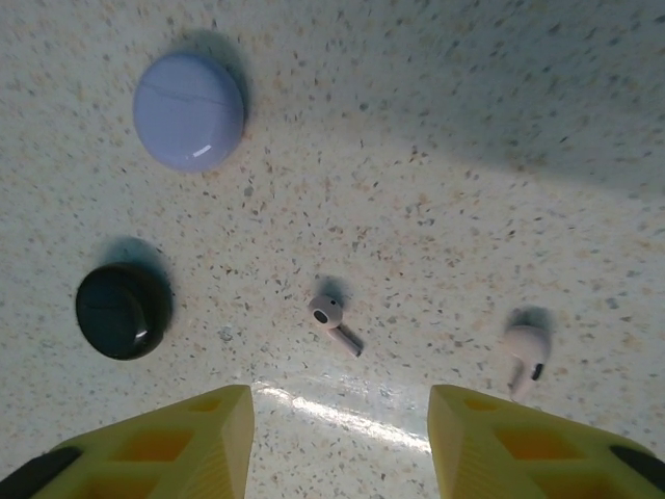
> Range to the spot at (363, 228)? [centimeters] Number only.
17.3
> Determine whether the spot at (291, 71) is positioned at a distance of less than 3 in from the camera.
No.
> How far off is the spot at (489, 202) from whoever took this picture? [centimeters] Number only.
15.8
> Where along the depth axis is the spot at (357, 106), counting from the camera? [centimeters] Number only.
16.5
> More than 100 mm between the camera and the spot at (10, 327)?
Yes.
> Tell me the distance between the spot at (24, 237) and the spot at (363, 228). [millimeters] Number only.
195
